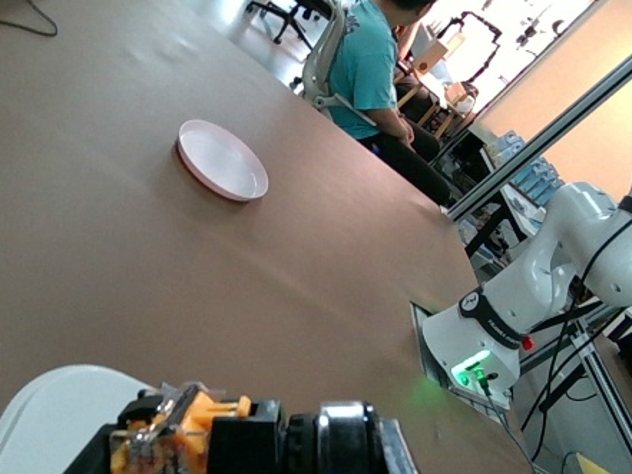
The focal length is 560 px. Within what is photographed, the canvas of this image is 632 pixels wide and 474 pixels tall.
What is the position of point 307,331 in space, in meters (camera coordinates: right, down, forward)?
(-0.014, 0.143, 0.846)

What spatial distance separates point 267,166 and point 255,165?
8.8 centimetres

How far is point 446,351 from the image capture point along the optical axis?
1.039 m

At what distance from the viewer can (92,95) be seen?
87.2cm

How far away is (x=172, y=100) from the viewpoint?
104.2cm

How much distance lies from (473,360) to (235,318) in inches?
19.34

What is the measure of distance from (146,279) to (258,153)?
515mm

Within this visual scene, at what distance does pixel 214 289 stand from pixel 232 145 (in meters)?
0.371

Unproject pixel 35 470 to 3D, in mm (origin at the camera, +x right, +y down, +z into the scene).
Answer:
(-161, 134, 307)

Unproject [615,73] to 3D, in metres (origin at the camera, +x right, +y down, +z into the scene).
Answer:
(0.768, -0.421, 1.460)

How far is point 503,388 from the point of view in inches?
42.39

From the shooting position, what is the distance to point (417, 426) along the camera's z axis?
87.6cm

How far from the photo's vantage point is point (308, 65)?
2.442m

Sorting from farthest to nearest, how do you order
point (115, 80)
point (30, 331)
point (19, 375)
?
point (115, 80)
point (30, 331)
point (19, 375)

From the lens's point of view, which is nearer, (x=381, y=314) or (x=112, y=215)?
(x=112, y=215)

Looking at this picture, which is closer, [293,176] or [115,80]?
[115,80]

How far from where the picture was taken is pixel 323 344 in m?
0.850

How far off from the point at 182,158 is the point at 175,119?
5.19 inches

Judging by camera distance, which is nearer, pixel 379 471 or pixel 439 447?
pixel 379 471

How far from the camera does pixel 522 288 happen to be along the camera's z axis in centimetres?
97.6

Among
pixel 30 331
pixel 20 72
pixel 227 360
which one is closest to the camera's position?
pixel 30 331

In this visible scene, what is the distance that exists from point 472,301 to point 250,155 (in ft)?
1.623

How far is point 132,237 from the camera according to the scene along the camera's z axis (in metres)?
0.722
